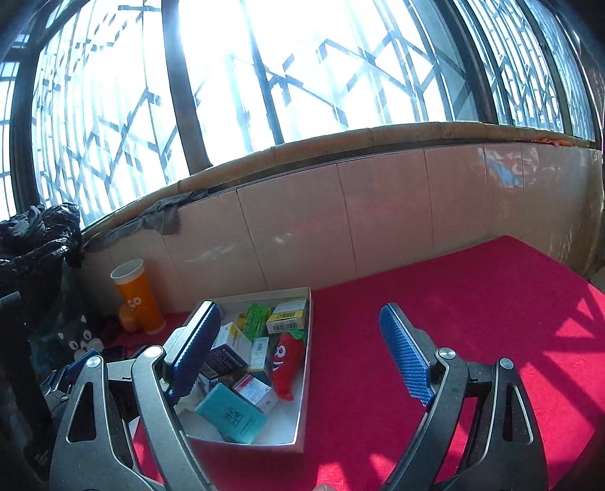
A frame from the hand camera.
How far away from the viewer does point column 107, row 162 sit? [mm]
564 millimeters
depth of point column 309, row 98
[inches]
22 inches
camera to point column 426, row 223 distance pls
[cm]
46 centimeters
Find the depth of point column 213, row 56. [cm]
43 centimeters
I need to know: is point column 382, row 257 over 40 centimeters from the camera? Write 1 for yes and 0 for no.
1
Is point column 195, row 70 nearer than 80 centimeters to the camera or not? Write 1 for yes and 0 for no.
1
